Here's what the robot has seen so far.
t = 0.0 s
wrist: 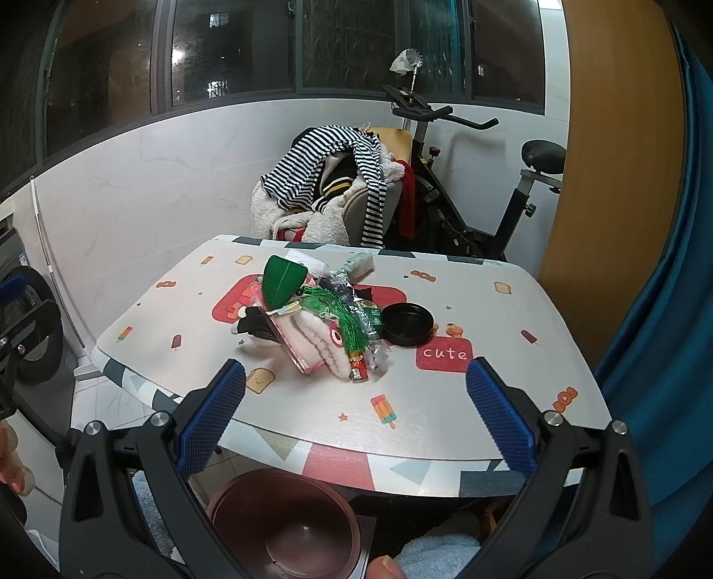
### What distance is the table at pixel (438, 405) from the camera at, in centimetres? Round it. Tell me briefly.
About 33 centimeters from the camera.

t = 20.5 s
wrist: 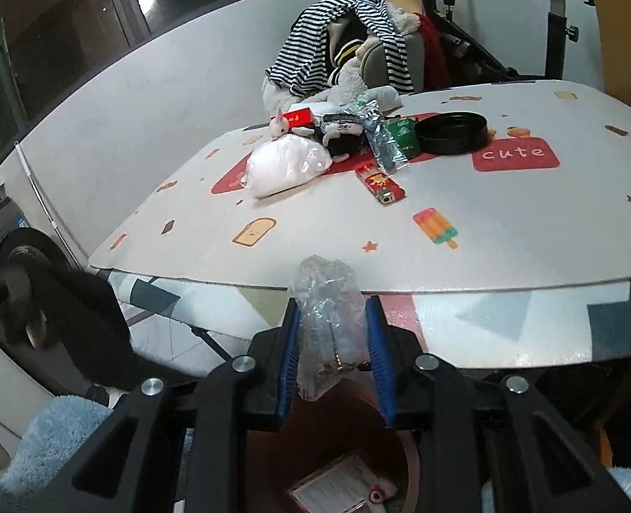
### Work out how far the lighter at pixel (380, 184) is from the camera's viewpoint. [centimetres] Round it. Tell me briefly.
28 centimeters or so.

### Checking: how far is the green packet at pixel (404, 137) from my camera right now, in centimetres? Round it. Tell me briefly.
The green packet at pixel (404, 137) sits about 31 centimeters away.

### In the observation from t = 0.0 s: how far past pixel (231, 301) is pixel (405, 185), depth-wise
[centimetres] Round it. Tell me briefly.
by 48 centimeters

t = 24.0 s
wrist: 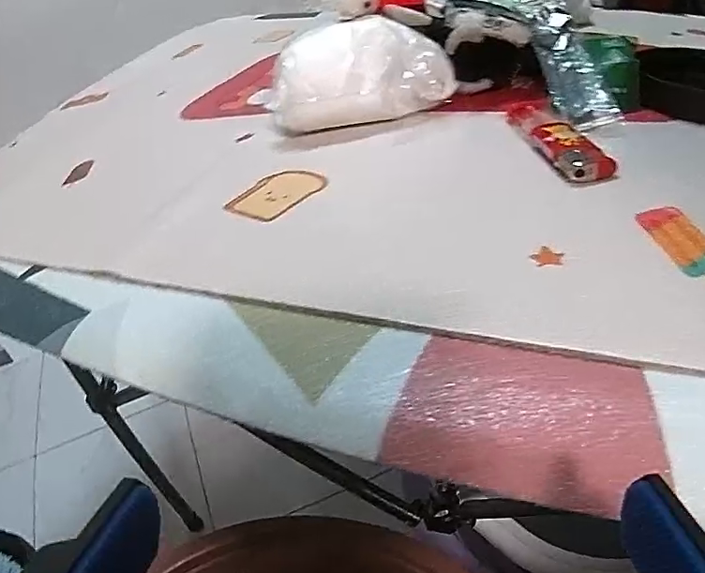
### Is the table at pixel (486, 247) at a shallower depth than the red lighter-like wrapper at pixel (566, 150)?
Yes.

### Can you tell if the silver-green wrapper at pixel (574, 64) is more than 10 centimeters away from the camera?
Yes.

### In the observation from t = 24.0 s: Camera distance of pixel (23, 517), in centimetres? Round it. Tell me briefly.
About 76 centimeters from the camera.

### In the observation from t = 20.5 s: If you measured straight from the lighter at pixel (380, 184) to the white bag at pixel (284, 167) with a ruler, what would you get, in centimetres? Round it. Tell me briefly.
12 centimeters or so.

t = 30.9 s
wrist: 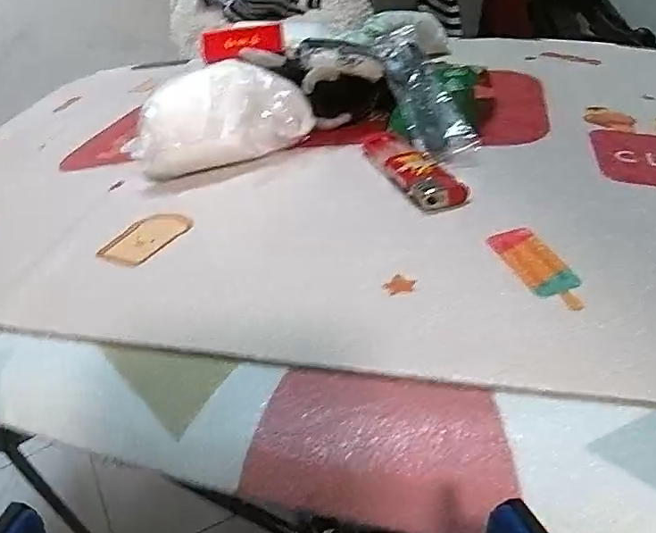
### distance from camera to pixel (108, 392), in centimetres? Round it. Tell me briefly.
Roughly 18 centimeters from the viewpoint.

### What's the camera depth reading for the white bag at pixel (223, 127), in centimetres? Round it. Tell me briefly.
Its depth is about 31 centimeters.

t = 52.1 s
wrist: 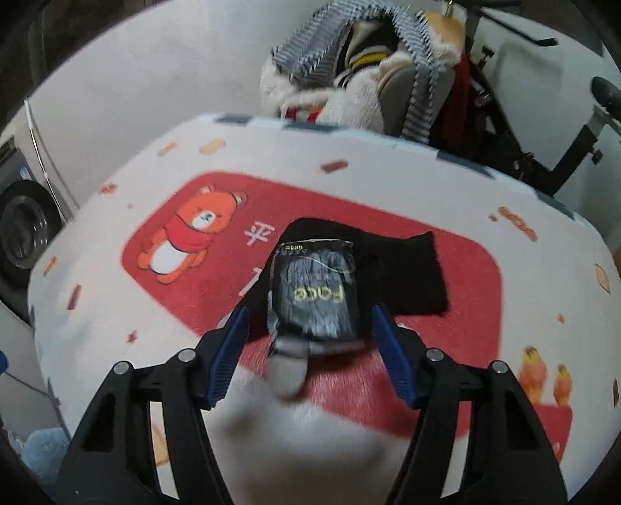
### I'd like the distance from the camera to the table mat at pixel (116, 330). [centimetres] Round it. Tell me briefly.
The table mat at pixel (116, 330) sits about 15 centimeters away.

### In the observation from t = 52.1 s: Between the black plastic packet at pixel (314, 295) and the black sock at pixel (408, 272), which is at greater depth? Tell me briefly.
The black sock is further away.

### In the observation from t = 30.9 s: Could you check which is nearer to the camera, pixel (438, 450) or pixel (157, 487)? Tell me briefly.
Pixel (438, 450).

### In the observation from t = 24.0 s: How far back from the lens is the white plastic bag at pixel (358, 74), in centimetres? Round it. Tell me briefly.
Roughly 30 centimeters.

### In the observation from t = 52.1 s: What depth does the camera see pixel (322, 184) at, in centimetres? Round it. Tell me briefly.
It's about 26 centimeters away.

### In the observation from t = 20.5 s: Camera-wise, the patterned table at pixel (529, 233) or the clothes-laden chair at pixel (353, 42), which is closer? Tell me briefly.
Closer: the patterned table

